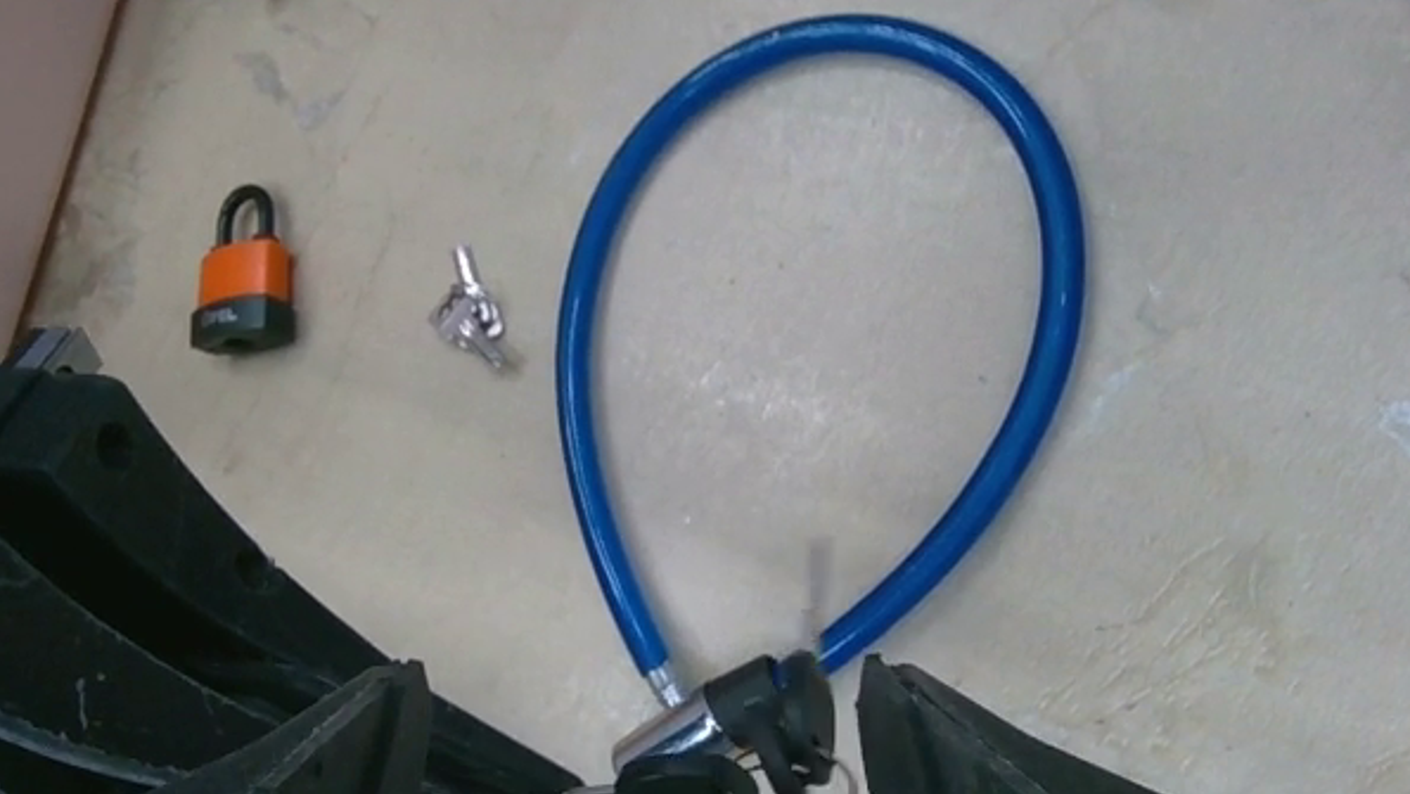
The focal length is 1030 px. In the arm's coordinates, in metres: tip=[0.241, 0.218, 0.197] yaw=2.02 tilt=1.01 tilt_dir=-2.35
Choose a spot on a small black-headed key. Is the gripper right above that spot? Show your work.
Small black-headed key: pixel (686, 790)
Where the gripper would land: (934, 690)
Error right in the image: about -0.008 m
Error up in the image: about -0.013 m
Image right, in the arm's axes = (cos(yaw), sin(yaw)) = (cos(2.02), sin(2.02)) = (-0.434, 0.901)
Image up, in the arm's axes = (-sin(yaw), cos(yaw)) = (-0.901, -0.434)
Move = error right * image right + error up * image up = -0.008 * (-0.434, 0.901) + (-0.013) * (-0.901, -0.434) = (0.015, -0.002) m
Goal = tip + move = (0.241, 0.218) + (0.015, -0.002) = (0.256, 0.216) m
Distance to move = sqrt(0.015^2 + (-0.002)^2) = 0.015 m
Lined up (within 0.02 m)? 0.015 < 0.02, so yes
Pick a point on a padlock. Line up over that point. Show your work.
Padlock: pixel (245, 316)
Where the gripper would land: (934, 690)
Error right in the image: about -0.264 m
Error up in the image: about 0.150 m
Image right, in the arm's axes = (cos(yaw), sin(yaw)) = (cos(2.02), sin(2.02)) = (-0.434, 0.901)
Image up, in the arm's axes = (-sin(yaw), cos(yaw)) = (-0.901, -0.434)
Move = error right * image right + error up * image up = -0.264 * (-0.434, 0.901) + 0.150 * (-0.901, -0.434) = (-0.021, -0.303) m
Goal = tip + move = (0.241, 0.218) + (-0.021, -0.303) = (0.220, -0.085) m
Distance to move = sqrt((-0.021)^2 + (-0.303)^2) = 0.304 m
Lined up before moving (within 0.02 m)? 0.304 >= 0.02, so no
